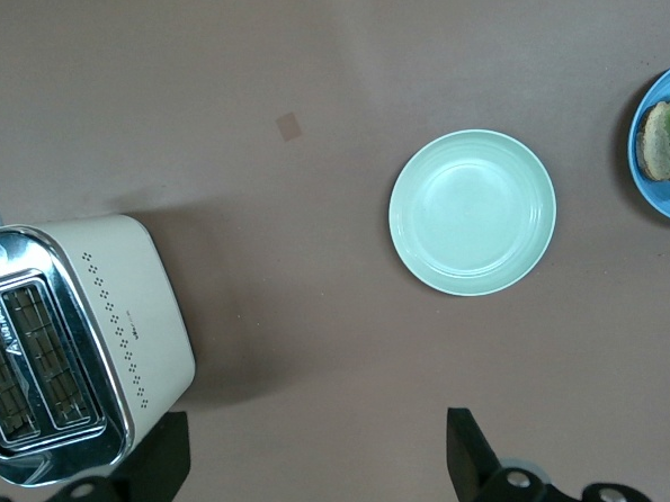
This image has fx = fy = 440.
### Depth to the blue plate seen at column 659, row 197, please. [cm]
51.1cm

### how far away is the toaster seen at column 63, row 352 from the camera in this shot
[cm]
41.0cm

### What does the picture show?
A white and chrome toaster, an empty mint-green plate and part of a blue plate with bread on it sit on a grey-brown surface, with black gripper fingers at the bottom edge.

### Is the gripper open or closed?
Open

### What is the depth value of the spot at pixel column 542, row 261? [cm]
53.9cm

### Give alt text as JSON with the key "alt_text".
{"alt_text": "Top-down view of a white toaster, an empty mint plate and a slice of bread on a blue plate, with an open black gripper below"}

